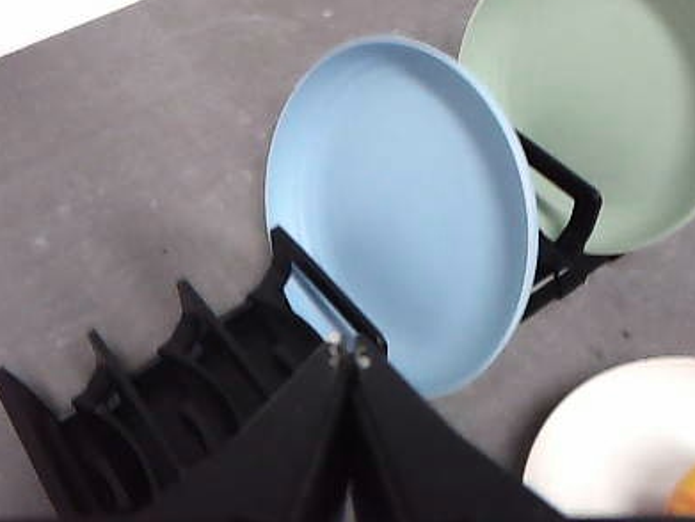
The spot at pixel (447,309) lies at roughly 44.8 cm from the camera.
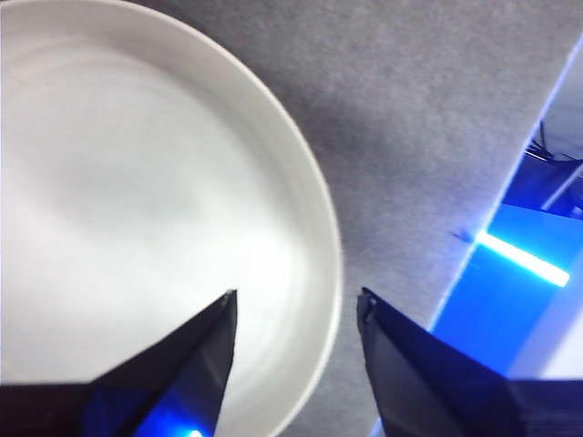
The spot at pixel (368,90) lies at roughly 17.5 cm from the camera.
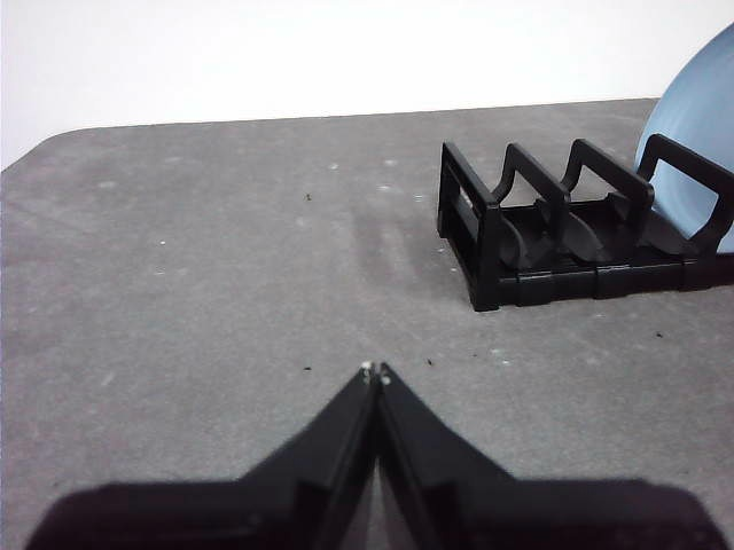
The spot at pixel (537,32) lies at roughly 74.3 cm from the camera.
